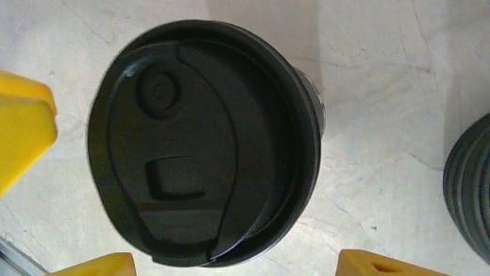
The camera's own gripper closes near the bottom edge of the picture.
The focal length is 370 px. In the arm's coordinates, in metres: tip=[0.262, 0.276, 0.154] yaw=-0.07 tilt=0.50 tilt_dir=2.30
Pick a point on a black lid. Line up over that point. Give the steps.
Black lid: pixel (205, 127)
Going straight down, the gripper lands at: (265, 233)
Error right in the picture ≈ -0.016 m
Error up in the picture ≈ 0.034 m
Picture right, in the arm's axes = (cos(yaw), sin(yaw)) = (cos(-0.07), sin(-0.07)) = (0.998, -0.070)
Picture up, in the arm's axes = (-sin(yaw), cos(yaw)) = (0.070, 0.998)
Move = error right × picture right + error up × picture up = -0.016 × (0.998, -0.070) + 0.034 × (0.070, 0.998) = (-0.014, 0.035) m
Target = tip + move = (0.262, 0.276) + (-0.014, 0.035) = (0.248, 0.311) m
Length of the move = √((-0.014)² + 0.035²) = 0.038 m
Already lined up (within 0.02 m)? 0.038 ≥ 0.02, so no
